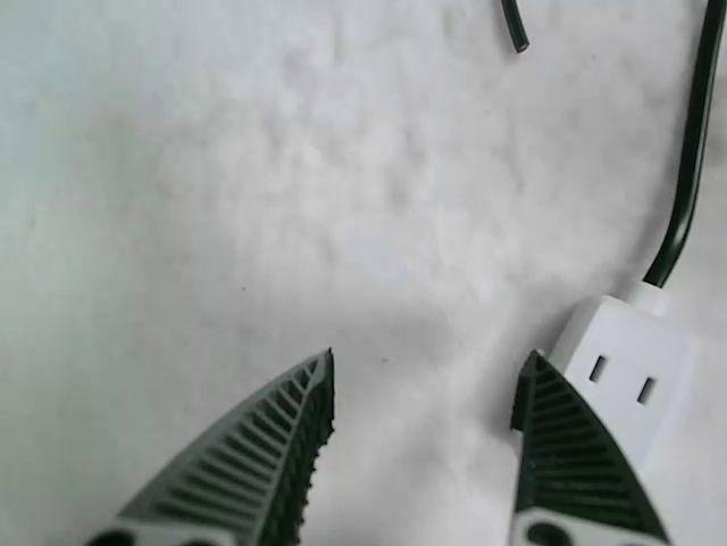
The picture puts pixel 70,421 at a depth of 6.9 inches.
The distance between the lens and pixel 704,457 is 5.4 inches.
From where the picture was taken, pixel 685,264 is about 5.6 inches away.
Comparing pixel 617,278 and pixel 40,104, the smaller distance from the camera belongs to pixel 617,278.
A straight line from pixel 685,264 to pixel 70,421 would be 7.8 inches long.
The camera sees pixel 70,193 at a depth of 7.0 inches.
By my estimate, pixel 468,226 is 6.0 inches from the camera.
